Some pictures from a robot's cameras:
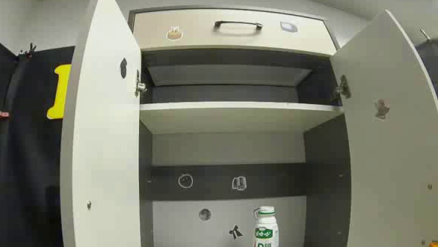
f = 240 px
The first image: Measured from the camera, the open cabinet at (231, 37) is 57 cm away.
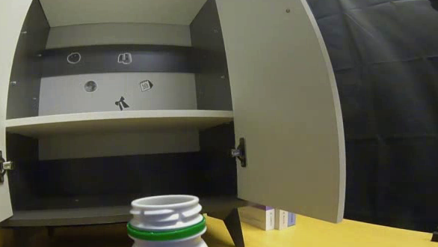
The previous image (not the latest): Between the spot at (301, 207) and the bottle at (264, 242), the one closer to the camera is the bottle at (264, 242).
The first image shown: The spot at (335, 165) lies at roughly 57 cm from the camera.
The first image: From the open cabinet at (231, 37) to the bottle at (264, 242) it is 56 cm.
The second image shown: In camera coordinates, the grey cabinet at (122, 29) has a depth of 72 cm.
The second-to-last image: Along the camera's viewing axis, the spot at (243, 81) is 77 cm out.
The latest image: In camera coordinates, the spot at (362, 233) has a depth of 48 cm.
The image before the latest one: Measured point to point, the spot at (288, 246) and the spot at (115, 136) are 68 cm apart.
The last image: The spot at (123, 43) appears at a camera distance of 72 cm.
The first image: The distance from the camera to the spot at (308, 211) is 69 cm.
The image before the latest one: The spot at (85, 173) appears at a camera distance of 22 cm.
